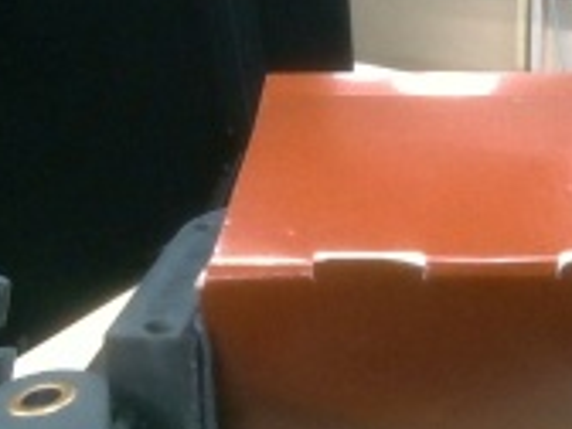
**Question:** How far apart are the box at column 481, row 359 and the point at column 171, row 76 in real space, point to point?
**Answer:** Roughly 1.5 metres in a straight line.

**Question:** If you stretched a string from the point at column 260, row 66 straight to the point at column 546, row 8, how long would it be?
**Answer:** I'd say 0.7 metres.

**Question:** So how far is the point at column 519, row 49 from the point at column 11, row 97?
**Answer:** Somewhere around 1.1 metres.

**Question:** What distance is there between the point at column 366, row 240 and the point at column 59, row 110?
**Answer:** Estimated: 1.4 metres.

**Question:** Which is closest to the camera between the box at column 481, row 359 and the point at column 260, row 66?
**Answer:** I'd say the box at column 481, row 359.

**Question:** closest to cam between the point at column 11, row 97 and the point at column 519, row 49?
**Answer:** Going with the point at column 11, row 97.

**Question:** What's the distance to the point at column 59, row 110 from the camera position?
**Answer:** Roughly 1.4 metres.

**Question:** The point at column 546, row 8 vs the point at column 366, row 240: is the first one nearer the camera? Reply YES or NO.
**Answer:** NO

